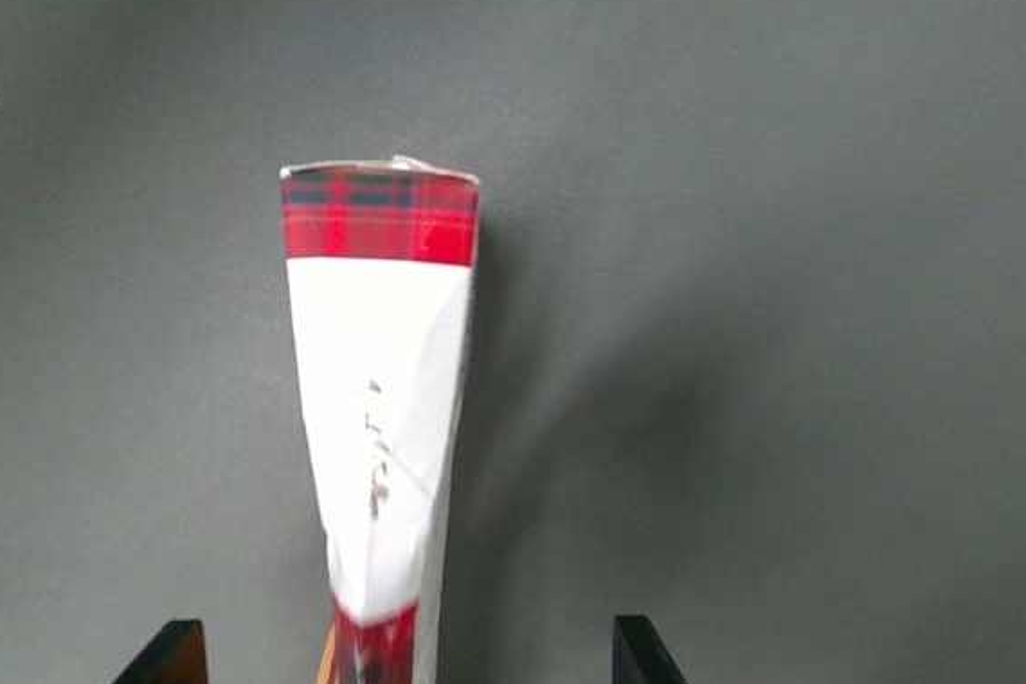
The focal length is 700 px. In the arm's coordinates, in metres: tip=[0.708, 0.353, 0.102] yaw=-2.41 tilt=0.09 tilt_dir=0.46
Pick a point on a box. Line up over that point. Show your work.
Box: pixel (375, 481)
Spot straight below the gripper: (403, 623)
Offset right in the image: about -0.004 m
Offset up in the image: about 0.037 m
Image right, in the arm's axes = (cos(yaw), sin(yaw)) = (cos(-2.41), sin(-2.41)) = (-0.744, -0.668)
Image up, in the arm's axes = (-sin(yaw), cos(yaw)) = (0.668, -0.744)
Move = offset right * image right + offset up * image up = -0.004 * (-0.744, -0.668) + 0.037 * (0.668, -0.744) = (0.028, -0.025) m
Target = tip + move = (0.708, 0.353) + (0.028, -0.025) = (0.736, 0.328) m
Distance to move = sqrt(0.028^2 + (-0.025)^2) = 0.038 m
Lined up to begin with (within 0.02 m)? 0.038 >= 0.02, so no
